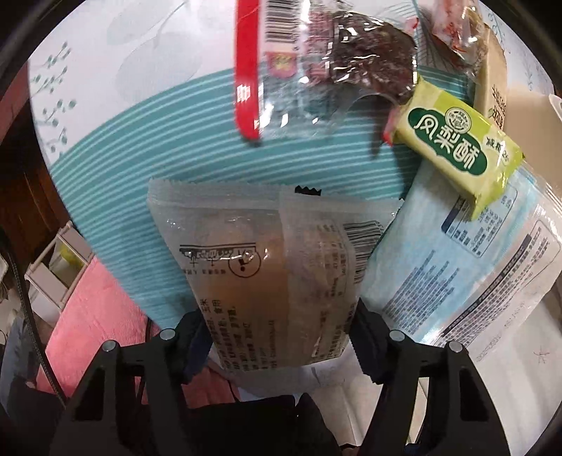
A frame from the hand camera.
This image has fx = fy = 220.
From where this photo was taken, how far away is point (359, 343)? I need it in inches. Around 3.4 inches.
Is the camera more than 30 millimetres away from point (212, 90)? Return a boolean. True
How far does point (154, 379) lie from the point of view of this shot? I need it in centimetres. Around 5.0 centimetres.
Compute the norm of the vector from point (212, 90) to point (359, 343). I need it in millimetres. Around 120 millimetres.
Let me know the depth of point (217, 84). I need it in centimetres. Around 6.1 centimetres.
